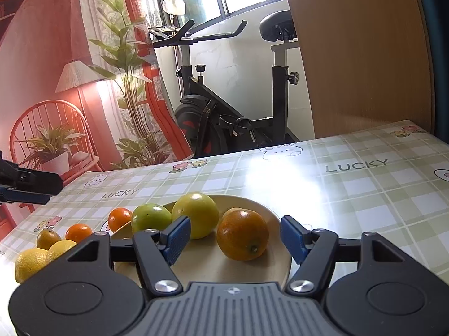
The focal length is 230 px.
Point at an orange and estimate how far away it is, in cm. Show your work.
Location: (242, 234)
Edge pixels: (216, 230), (268, 239)
Size in pixels = √((268 − 216)² + (239 − 230)²) = 53 px
Physical size ≈ 4.2 cm
Distance = focal length × physical size ÷ size in pixels = 230 × 4.2 ÷ 53 = 18.2 cm
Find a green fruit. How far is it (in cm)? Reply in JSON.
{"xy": [151, 218], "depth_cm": 21.6}
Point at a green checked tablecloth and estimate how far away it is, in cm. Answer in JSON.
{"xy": [375, 206], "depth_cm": 20.0}
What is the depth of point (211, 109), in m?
1.17
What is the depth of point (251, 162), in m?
0.39
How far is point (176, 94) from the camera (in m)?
1.52
